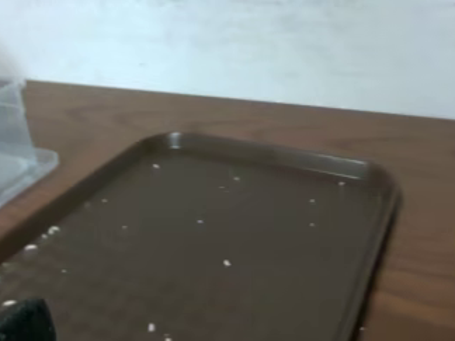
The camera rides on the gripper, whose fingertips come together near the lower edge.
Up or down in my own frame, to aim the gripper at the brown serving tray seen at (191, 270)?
down
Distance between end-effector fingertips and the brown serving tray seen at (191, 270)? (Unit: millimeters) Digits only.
276
